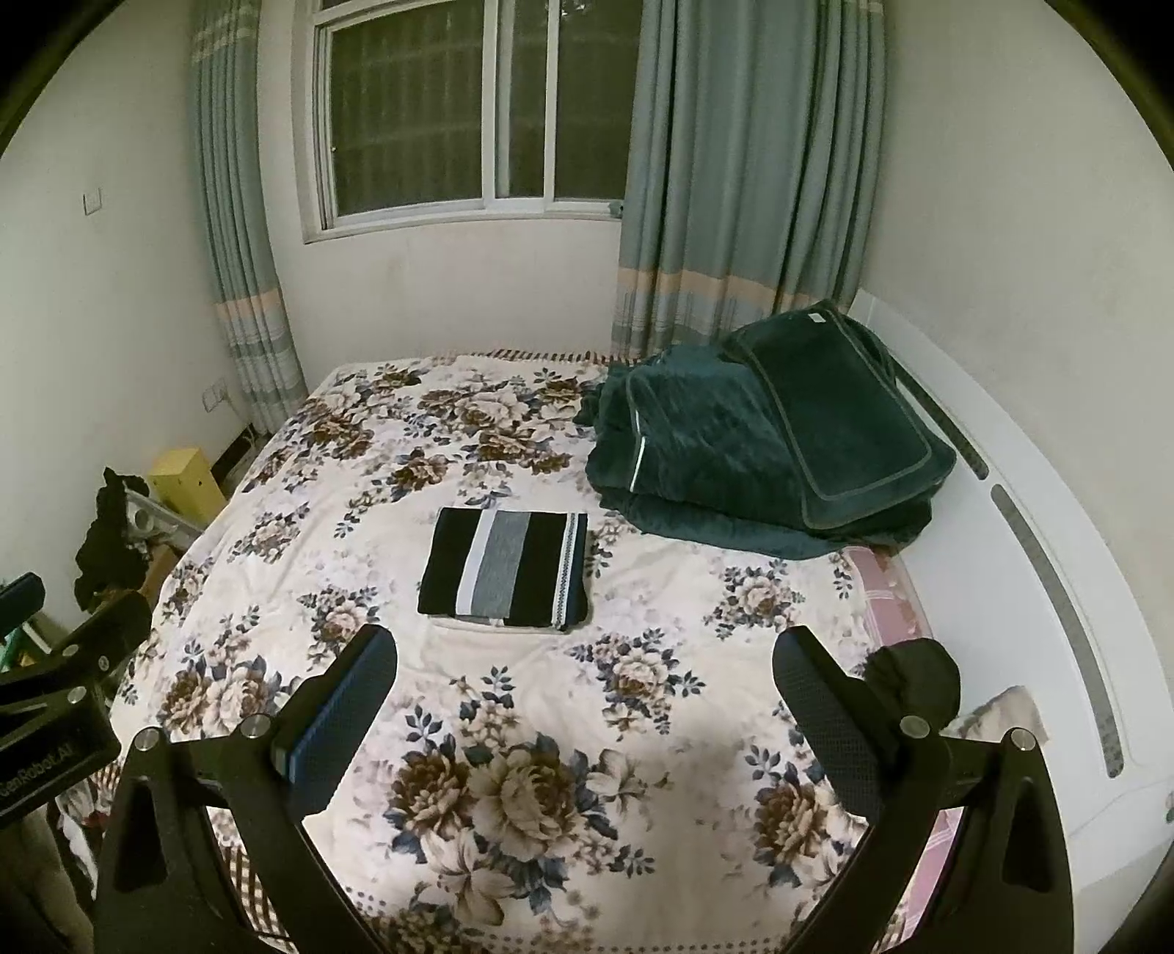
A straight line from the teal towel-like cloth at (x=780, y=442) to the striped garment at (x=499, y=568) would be 63.9 cm long.
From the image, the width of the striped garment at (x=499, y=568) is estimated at 27.9 cm.
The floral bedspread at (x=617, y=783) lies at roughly 59.6 cm from the camera.
